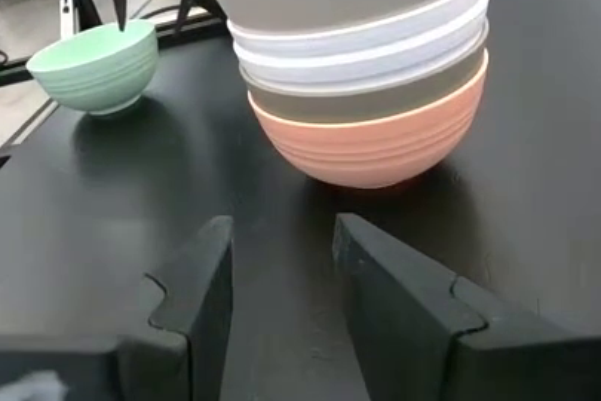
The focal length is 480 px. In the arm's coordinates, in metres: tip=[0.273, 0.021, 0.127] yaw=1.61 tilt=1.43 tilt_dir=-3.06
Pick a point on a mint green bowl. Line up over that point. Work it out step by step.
Mint green bowl: pixel (100, 64)
Where the gripper would land: below the picture
Error right in the picture ≈ -0.168 m
Error up in the picture ≈ 0.383 m
Picture right, in the arm's axes = (cos(yaw), sin(yaw)) = (cos(1.61), sin(1.61)) = (-0.039, 0.999)
Picture up, in the arm's axes = (-sin(yaw), cos(yaw)) = (-0.999, -0.039)
Move = error right × picture right + error up × picture up = -0.168 × (-0.039, 0.999) + 0.383 × (-0.999, -0.039) = (-0.376, -0.183) m
Goal = tip + move = (0.273, 0.021) + (-0.376, -0.183) = (-0.103, -0.162) m
Length of the move = √((-0.376)² + (-0.183)²) = 0.418 m
Lined up already (within 0.02 m)? 0.418 ≥ 0.02, so no
